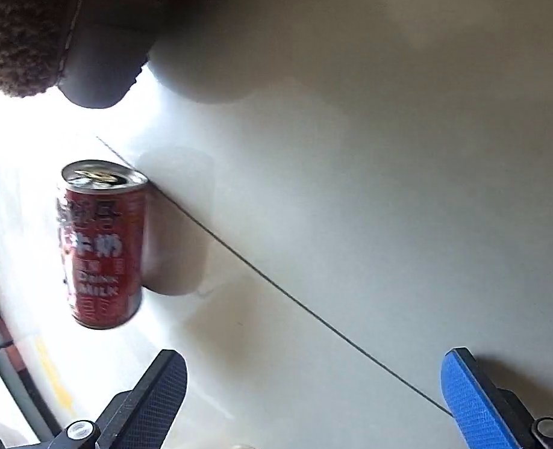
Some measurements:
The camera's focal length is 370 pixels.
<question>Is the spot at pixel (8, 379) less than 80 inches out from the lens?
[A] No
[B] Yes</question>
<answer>[B]</answer>
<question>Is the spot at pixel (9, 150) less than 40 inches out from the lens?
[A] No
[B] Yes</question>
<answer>[B]</answer>
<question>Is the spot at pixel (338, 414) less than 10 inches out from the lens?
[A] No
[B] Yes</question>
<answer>[B]</answer>
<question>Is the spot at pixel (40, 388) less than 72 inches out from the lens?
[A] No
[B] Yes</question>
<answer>[B]</answer>
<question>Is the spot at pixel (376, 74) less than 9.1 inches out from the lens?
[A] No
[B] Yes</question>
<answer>[B]</answer>
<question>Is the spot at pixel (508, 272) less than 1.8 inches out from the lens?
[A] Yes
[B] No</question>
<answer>[B]</answer>
